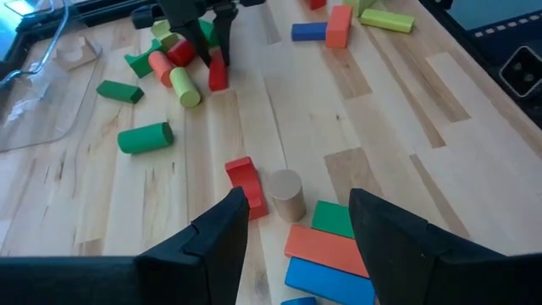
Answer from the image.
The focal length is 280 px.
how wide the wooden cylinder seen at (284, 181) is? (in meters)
0.026 m
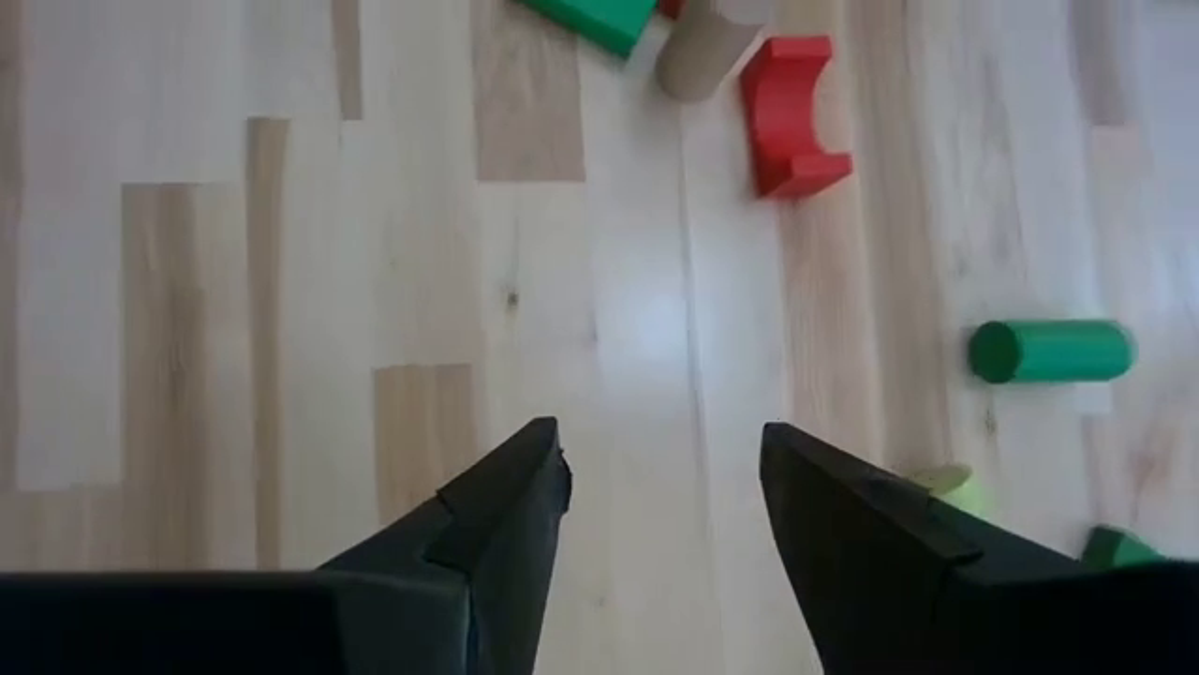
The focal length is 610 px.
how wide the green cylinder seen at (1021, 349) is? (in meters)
0.027 m
